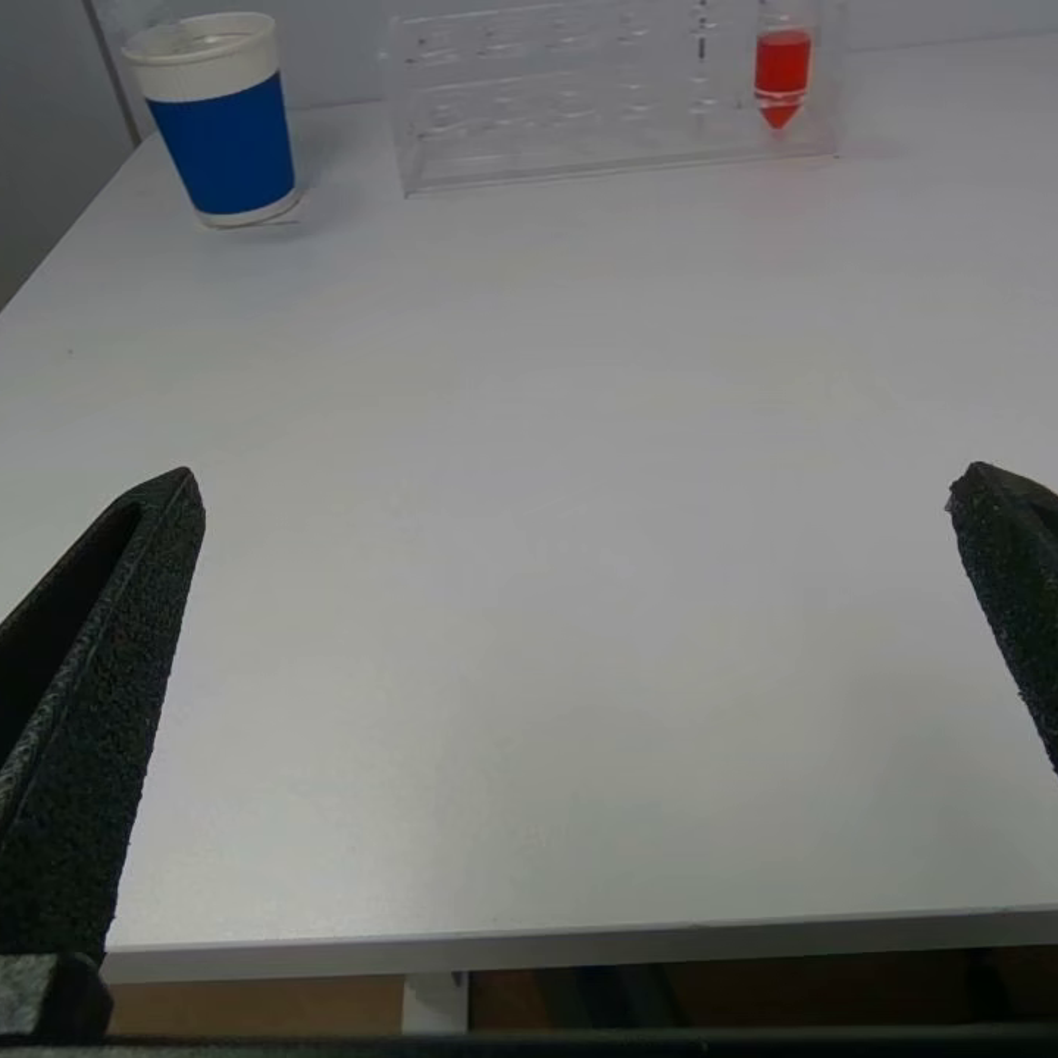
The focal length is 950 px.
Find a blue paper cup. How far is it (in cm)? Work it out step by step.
Position in the image: (204, 60)
Endpoints: (160, 129), (283, 111)
Size in the image = √((283 − 160)² + (129 − 111)²) = 124 px
Real size ≈ 6.3 cm
Distance = focal length × real size / size in the image = 950 × 6.3 / 124 = 48.3 cm
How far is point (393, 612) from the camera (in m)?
0.29
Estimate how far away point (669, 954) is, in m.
0.21
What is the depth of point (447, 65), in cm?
61.8
